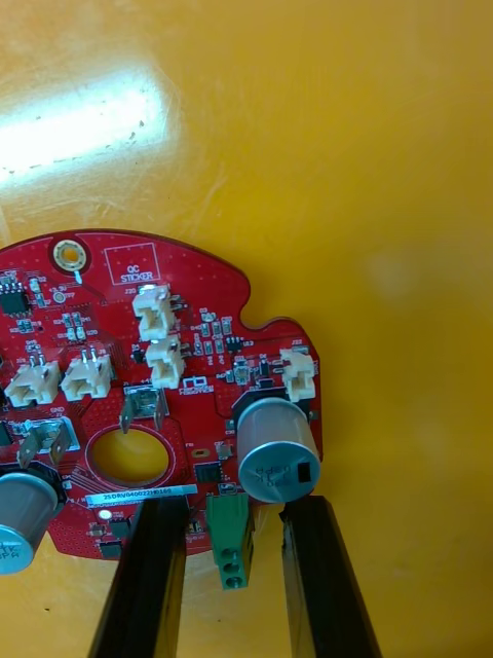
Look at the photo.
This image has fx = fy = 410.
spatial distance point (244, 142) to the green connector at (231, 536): 8.8 cm.
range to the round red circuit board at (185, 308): 8.0 cm.
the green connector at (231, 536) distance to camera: 9.4 cm.
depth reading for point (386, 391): 10.0 cm.
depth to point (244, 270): 9.1 cm.
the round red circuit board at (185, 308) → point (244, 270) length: 1.9 cm.
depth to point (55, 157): 8.4 cm.
